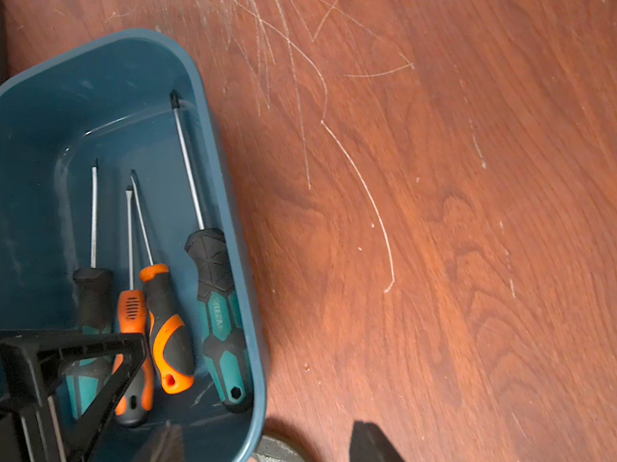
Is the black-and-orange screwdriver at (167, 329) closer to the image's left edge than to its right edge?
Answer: Yes.
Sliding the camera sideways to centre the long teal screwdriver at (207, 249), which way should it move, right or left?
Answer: Left.
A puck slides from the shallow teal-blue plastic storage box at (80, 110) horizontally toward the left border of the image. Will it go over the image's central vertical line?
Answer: No.
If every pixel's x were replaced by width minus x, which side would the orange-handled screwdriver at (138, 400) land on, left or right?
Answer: Right.
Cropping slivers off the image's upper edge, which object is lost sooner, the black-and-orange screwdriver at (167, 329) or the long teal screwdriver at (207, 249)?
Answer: The long teal screwdriver.
